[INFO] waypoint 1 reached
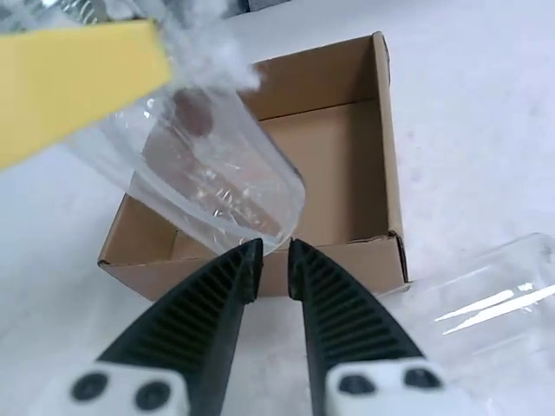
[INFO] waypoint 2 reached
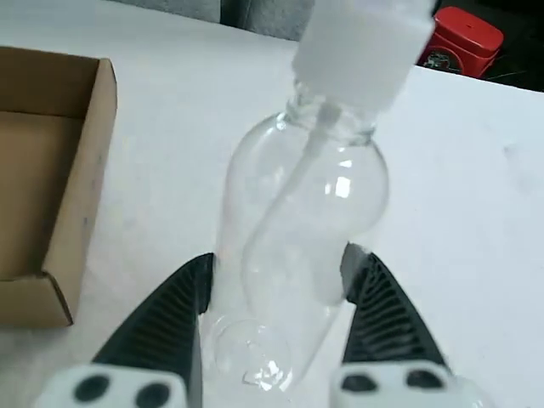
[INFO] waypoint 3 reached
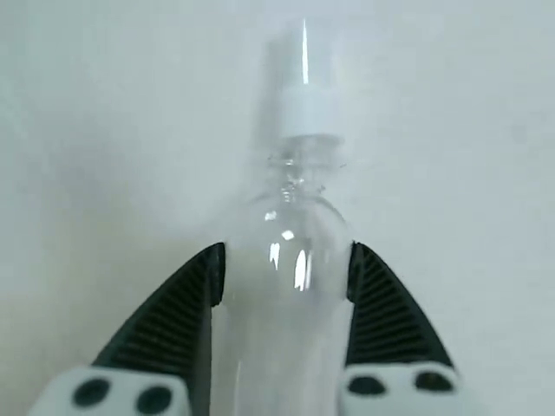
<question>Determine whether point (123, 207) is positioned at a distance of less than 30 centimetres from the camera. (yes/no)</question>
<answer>Yes</answer>
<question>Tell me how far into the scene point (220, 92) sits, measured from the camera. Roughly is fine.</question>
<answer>15 centimetres</answer>
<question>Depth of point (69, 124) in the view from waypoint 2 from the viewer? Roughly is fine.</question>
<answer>27 centimetres</answer>
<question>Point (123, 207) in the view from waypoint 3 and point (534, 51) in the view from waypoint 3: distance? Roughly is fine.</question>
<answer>16 centimetres</answer>
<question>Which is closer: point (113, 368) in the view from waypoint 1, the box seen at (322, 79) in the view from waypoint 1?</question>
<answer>Point (113, 368) in the view from waypoint 1</answer>
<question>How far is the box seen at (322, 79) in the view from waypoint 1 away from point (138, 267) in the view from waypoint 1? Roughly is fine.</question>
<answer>19 centimetres</answer>
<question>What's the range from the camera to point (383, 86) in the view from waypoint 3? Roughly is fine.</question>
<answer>14 centimetres</answer>
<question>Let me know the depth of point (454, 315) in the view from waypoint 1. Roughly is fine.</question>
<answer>19 centimetres</answer>
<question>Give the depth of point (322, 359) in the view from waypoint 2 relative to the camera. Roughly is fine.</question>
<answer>21 centimetres</answer>
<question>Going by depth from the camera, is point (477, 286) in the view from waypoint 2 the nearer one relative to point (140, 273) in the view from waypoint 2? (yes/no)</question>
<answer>No</answer>
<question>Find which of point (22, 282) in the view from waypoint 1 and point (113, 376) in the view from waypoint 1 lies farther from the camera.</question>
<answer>Point (22, 282) in the view from waypoint 1</answer>
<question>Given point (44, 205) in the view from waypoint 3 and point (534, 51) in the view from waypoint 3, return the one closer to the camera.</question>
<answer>Point (534, 51) in the view from waypoint 3</answer>
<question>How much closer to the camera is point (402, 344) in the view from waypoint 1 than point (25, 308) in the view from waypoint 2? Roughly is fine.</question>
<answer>8 centimetres</answer>
